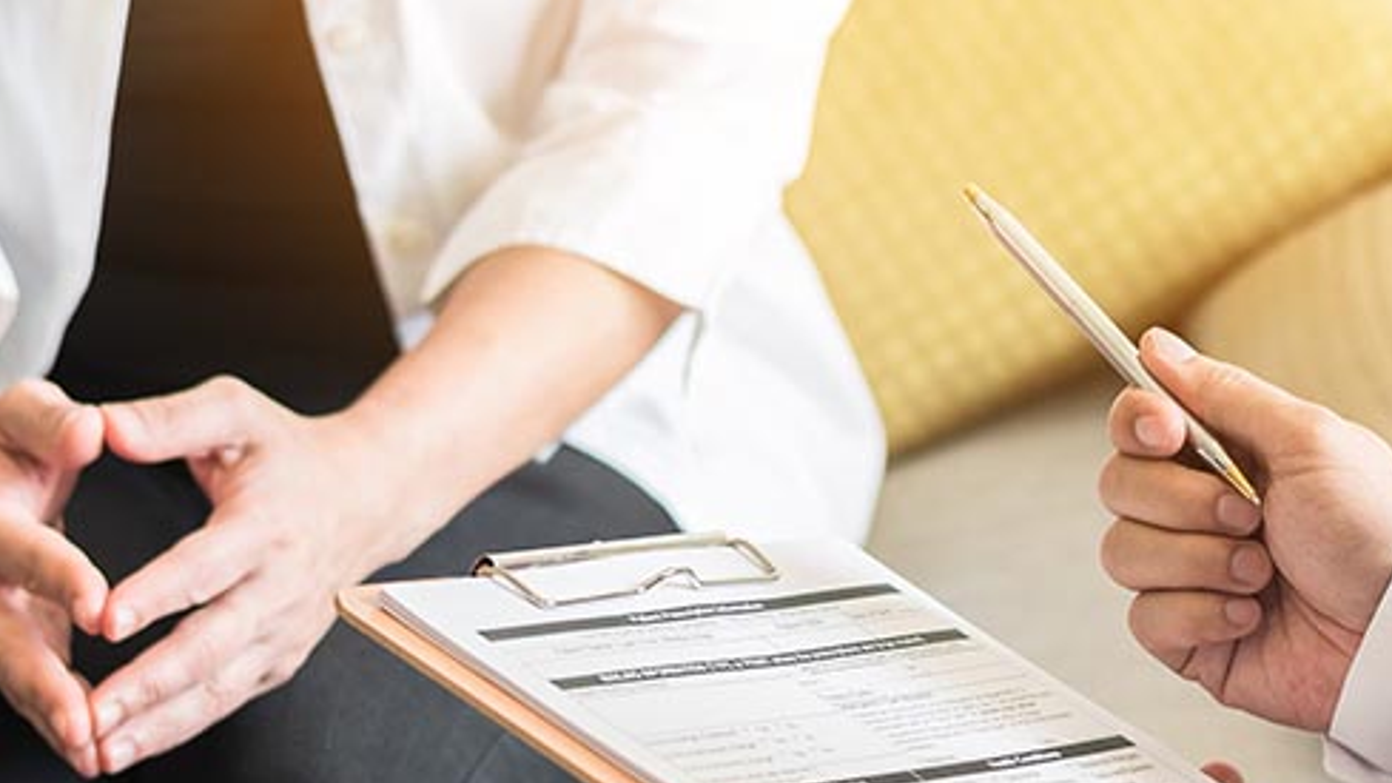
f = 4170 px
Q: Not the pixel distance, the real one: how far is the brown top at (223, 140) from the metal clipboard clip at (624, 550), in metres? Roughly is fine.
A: 0.48m
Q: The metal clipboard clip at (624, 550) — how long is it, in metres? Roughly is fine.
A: 0.10m
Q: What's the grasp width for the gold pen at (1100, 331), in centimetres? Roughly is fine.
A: 1cm
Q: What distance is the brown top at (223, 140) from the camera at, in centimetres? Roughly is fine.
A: 183cm
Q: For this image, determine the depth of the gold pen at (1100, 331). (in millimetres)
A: 1385mm
